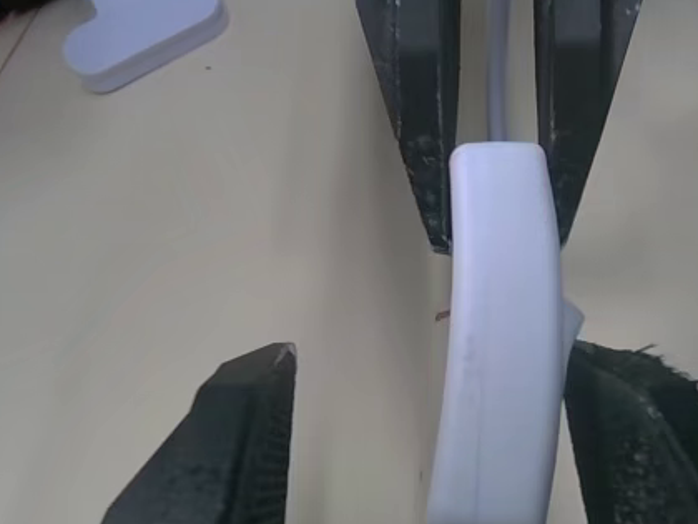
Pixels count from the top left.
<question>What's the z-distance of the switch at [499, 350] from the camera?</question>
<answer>7.6 cm.</answer>
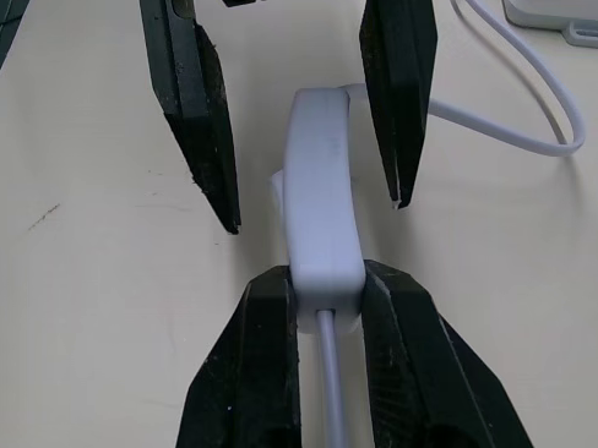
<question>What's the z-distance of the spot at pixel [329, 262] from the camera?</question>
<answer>8.8 cm.</answer>
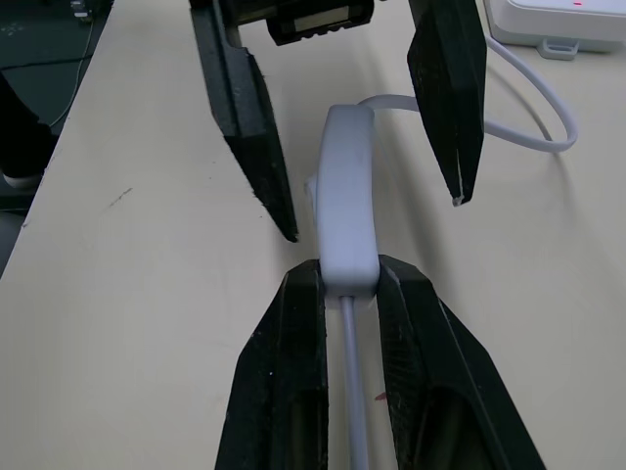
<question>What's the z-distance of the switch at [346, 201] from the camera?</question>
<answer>9.4 cm.</answer>
